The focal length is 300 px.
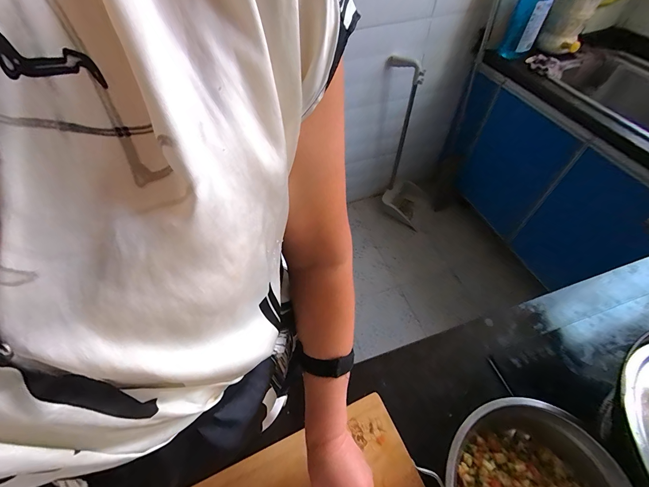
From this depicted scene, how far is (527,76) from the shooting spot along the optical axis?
104.0cm

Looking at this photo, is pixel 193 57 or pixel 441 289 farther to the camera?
pixel 441 289

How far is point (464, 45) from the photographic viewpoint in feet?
3.89

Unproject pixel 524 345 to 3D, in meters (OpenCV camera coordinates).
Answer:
(0.346, 0.177, 0.511)

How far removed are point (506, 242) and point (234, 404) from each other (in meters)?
1.62

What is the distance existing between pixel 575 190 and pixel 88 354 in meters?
1.43

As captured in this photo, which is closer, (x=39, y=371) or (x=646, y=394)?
(x=39, y=371)

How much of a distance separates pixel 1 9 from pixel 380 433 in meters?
0.52

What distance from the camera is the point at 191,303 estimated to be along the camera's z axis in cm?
13.8

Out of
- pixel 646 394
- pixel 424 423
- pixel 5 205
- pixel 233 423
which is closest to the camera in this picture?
pixel 5 205

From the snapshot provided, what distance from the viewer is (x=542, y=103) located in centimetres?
102.0

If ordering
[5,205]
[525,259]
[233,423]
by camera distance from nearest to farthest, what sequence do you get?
1. [5,205]
2. [233,423]
3. [525,259]

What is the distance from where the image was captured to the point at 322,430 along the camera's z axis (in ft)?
1.14

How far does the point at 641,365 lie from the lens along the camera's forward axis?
1.200ft

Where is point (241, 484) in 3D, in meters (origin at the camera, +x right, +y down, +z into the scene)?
(-0.113, 0.328, 0.403)

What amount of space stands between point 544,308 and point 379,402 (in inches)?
14.44

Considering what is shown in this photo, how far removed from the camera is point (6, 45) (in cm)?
9.5

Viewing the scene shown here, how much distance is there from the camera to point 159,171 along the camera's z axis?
0.421 ft

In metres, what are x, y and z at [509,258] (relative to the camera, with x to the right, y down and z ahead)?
(0.900, 0.072, 1.440)

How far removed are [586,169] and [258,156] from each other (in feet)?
4.07

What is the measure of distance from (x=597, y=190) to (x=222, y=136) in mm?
1309

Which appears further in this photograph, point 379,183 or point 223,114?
point 379,183

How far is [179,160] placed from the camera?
0.12 metres
